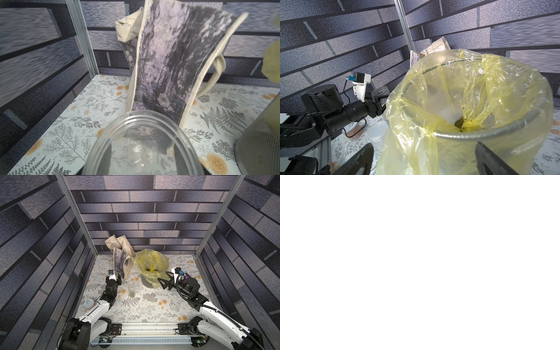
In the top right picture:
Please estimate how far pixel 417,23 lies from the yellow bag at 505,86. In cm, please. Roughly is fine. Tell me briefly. The actual distance between pixel 417,23 and the yellow bag at 505,86 is close to 68 cm.
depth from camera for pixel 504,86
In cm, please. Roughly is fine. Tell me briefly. Pixel 504,86 has a depth from the camera of 21 cm.
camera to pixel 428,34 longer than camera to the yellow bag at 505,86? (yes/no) yes
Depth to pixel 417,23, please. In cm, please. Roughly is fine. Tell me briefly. The z-distance from the camera to pixel 417,23 is 72 cm.
